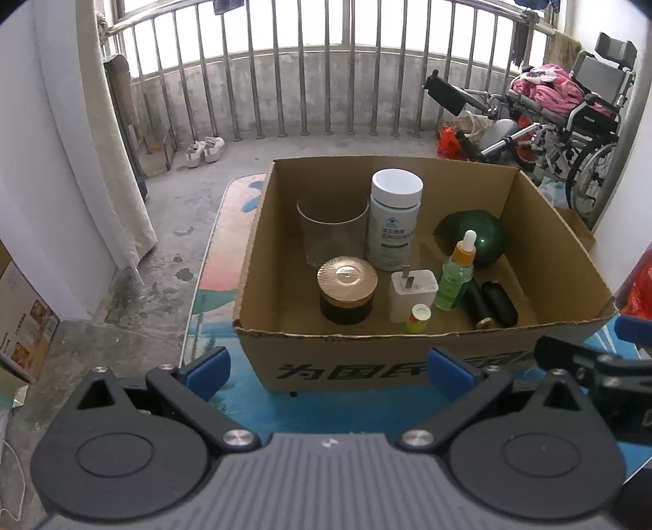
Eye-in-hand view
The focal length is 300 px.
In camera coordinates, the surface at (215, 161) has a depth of 5.4 ft.
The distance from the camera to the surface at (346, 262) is 1.0 ft.
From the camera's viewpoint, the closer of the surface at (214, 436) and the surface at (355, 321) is the surface at (214, 436).
